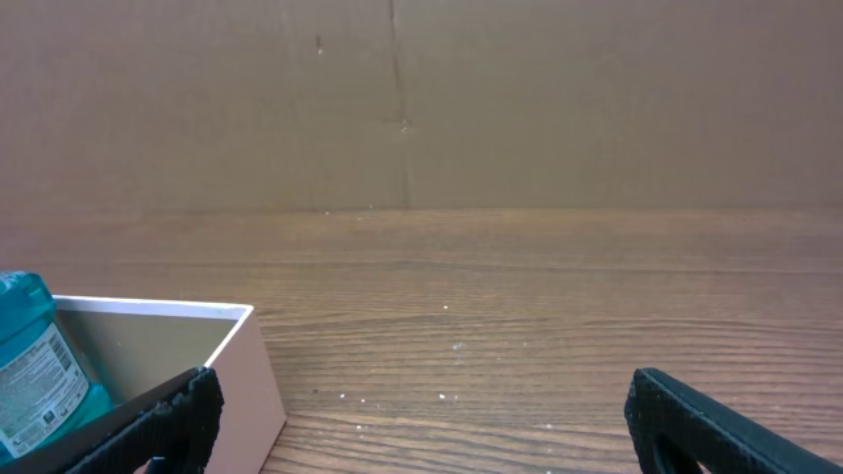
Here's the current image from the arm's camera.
Q: lateral offset of the bottle at column 54, row 400 from the gripper fingers (cm)?
A: Roughly 22.6 cm to the left.
Q: how far till the fingertips are even with the bottle at column 54, row 400
(Unit: cm)
A: Still 12.3 cm.
